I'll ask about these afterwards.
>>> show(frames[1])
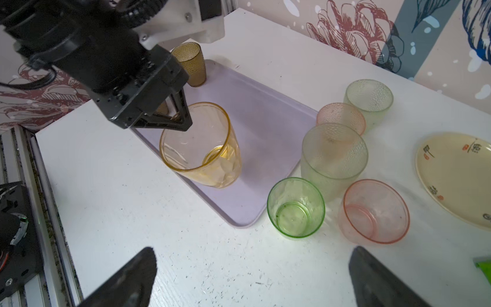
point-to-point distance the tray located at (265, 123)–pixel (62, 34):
34 cm.
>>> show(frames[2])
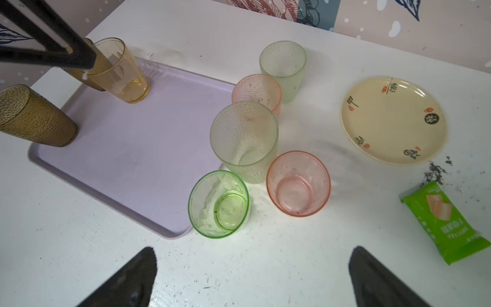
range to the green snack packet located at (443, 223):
24 cm.
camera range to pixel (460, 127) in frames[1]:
35 cm.
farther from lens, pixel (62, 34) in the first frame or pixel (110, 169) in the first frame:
Pixel (110, 169) in the first frame.
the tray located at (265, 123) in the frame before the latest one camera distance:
42 cm.
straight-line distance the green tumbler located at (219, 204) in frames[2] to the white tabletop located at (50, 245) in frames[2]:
28 cm.
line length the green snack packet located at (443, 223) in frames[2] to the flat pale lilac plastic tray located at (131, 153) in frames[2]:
48 cm.
